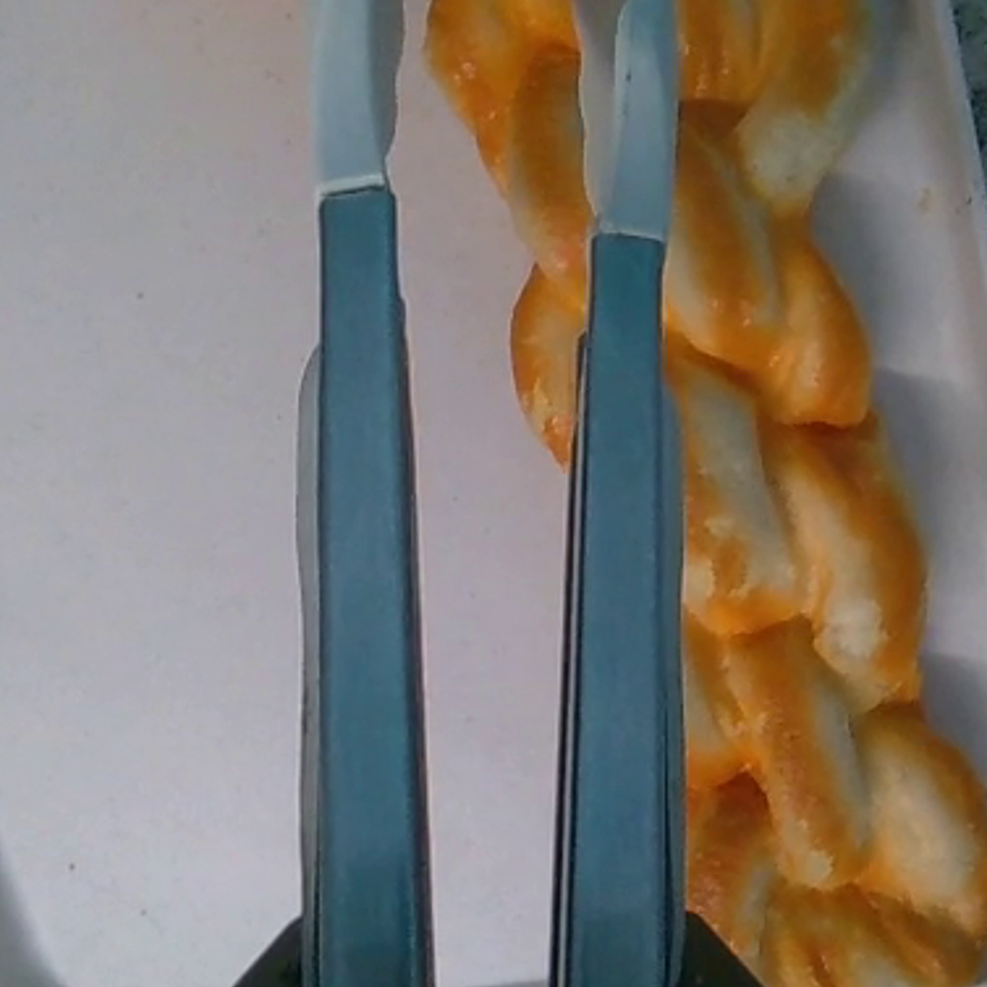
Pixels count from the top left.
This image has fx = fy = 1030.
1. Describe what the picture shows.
Two blue-grey gripper fingers reach over a pale tray, with a golden-brown food item lying along the right side.
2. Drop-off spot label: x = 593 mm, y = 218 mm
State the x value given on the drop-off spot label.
The x value for the drop-off spot is 593 mm.
3. Approach-axis distance from fingertips to the pale-pink tray @ <61, 517>, please. Use cm.
The pale-pink tray @ <61, 517> is 15.8 cm ahead.
4. How far apart are the fingertips and the twisted roll @ <794, 543>? Use cm.
Close to 11.3 cm.
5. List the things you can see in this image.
A braided piece of bread, a pale tray, two gripper fingers and a bit of dark speckled surface are in view.
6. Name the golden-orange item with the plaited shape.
A braided bread.
